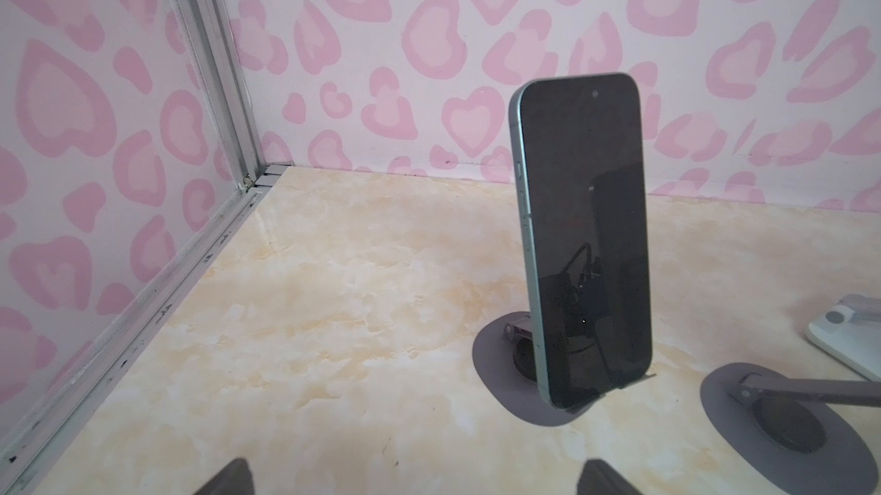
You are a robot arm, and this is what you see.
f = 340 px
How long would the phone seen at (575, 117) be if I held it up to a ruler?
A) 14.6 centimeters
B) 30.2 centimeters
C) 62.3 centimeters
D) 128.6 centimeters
A
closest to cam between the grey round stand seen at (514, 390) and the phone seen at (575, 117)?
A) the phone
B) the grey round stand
A
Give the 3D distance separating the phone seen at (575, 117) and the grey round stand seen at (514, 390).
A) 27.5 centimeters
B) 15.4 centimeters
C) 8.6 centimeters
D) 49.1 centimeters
B
